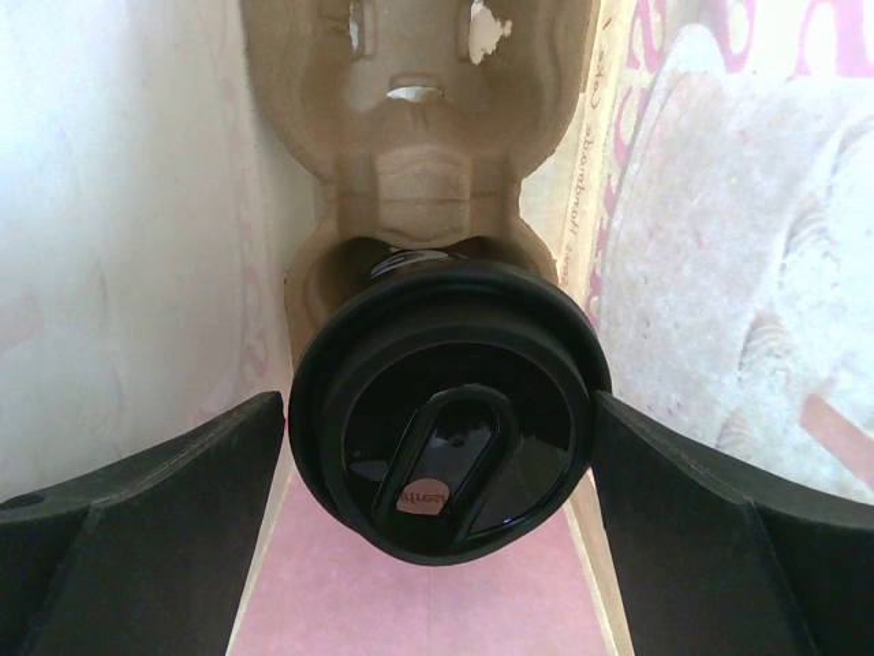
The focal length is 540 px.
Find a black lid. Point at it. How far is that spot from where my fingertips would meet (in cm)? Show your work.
Where the fingertips would meet: at (432, 403), depth ≈ 14.9 cm
Black lid: at (441, 413), depth ≈ 13.2 cm
Forward = object depth - fingertip depth = 13.2 - 14.9 = -1.7 cm
Right of the fingertips ≈ 0.2 cm
Down from the fingertips ≈ 0.0 cm
Straight-line distance = sqrt(forward^2 + right^2 + down^2) = sqrt((-1.7)^2 + 0.2^2 + 0.0^2) = 1.7 cm
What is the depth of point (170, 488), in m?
0.087
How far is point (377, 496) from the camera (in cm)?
14.1
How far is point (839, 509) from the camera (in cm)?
6.9
